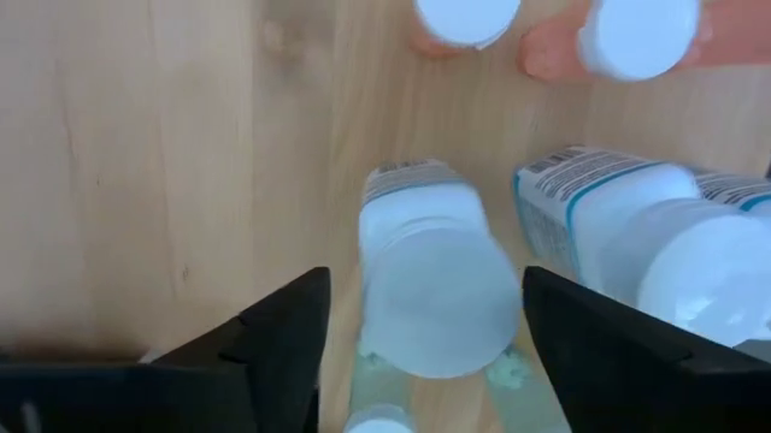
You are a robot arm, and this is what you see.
In the wrist view, the vertical jog that puts the tool tip in line with the upright white bottle @ [436, 279] is 0.01m up.
To be in line with the blue-edged label @ [580, 178], the fingertips should slide 0.05m right.
To be aimed dead at the blue-edged label @ [580, 178], I should move in my camera view up.
Ignoring sideways offset, the blue-edged label @ [580, 178] is ahead of the fingertips along the gripper's axis by 0.03m.
